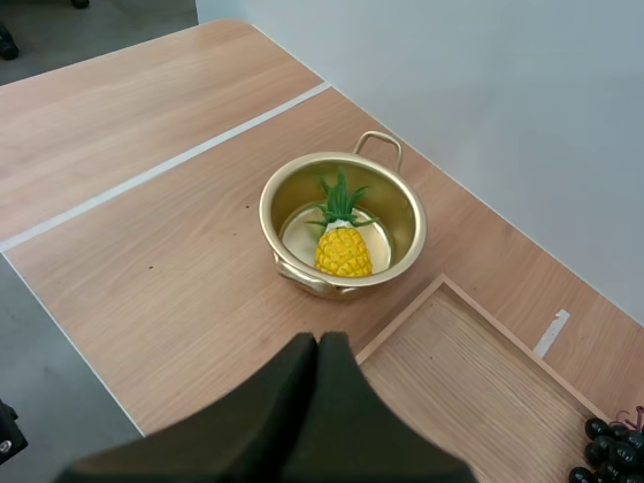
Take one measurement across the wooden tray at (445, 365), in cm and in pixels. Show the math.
Physical span ≈ 20.9 cm
Edge pixels: (393, 320), (567, 477)
Span in the image = √((567 − 393)² + (477 − 320)²) = 234 px
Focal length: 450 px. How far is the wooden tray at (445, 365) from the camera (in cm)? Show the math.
Distance = focal length × physical span / span in the image = 450 × 20.9 / 234 = 40.2 cm
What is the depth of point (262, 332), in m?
0.42
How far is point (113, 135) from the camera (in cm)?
52.7
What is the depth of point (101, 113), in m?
0.54
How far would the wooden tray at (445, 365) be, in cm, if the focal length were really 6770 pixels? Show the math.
Distance = focal length × physical span / span in the image = 6770 × 20.9 / 234 = 604.7 cm
